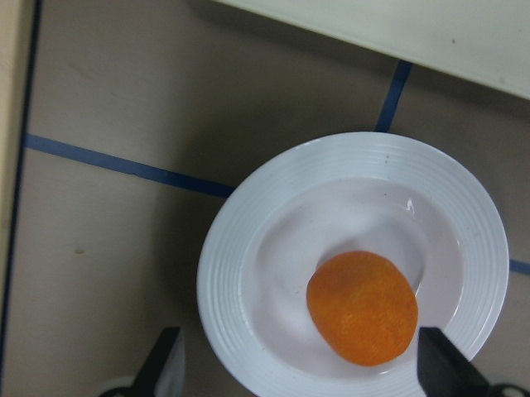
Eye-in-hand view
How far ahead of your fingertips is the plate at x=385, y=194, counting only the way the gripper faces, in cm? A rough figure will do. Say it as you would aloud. eleven centimetres
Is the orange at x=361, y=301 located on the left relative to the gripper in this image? no
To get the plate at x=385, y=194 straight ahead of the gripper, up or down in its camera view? up
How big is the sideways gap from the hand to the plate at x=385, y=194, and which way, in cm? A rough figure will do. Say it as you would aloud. seven centimetres right
